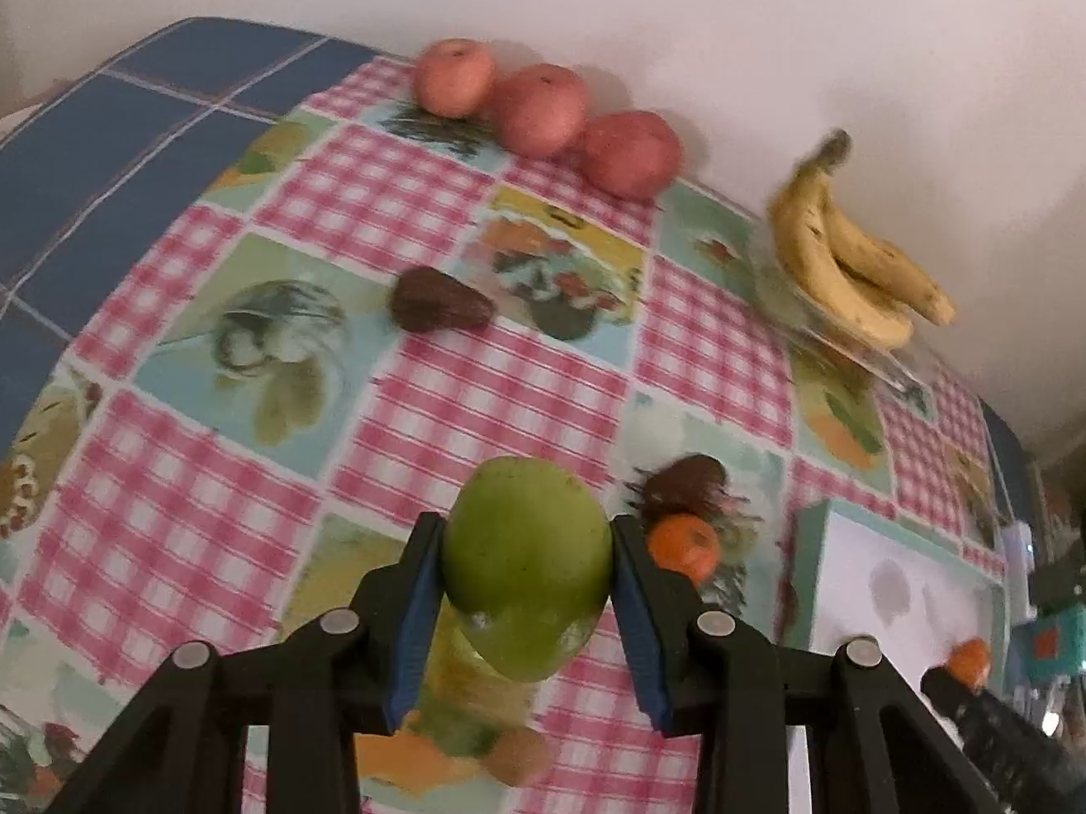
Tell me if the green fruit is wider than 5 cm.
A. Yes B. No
B
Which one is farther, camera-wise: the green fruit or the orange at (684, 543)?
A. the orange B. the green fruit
A
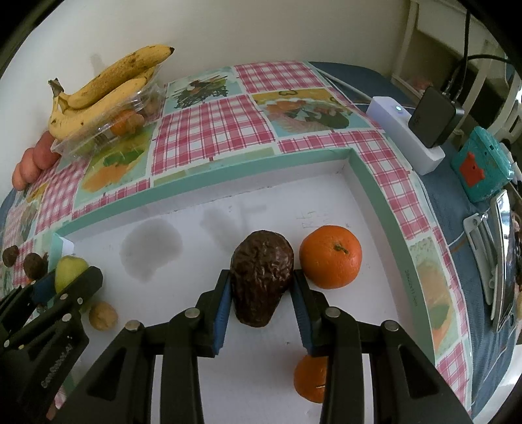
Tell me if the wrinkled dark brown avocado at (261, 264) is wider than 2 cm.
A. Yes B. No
A
